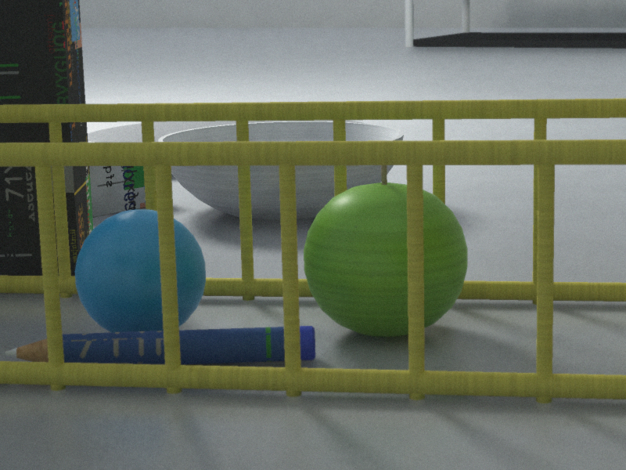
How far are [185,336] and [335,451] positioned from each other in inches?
4.54

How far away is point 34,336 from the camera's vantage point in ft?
1.89

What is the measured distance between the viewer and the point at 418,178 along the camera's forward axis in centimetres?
46.2

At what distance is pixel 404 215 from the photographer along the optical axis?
0.53 metres

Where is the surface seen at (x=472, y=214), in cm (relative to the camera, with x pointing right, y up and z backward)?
(10.3, 1.3, -83.3)

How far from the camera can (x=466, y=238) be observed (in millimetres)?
759

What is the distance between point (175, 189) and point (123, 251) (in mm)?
419

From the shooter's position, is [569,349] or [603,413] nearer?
[603,413]

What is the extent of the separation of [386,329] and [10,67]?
0.838 feet

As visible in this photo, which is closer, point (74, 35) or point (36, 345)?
point (36, 345)

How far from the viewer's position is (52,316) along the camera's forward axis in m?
0.49

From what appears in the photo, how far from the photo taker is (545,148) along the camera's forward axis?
452 millimetres

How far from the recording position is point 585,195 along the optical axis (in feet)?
2.92

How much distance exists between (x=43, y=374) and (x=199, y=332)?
65 mm

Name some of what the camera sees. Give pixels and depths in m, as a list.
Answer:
- ball (134, 272): 0.537 m

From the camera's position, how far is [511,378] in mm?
472

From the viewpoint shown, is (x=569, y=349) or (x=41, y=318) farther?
(x=41, y=318)

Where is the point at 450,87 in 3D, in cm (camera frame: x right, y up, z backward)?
(18.1, 19.4, -170.3)
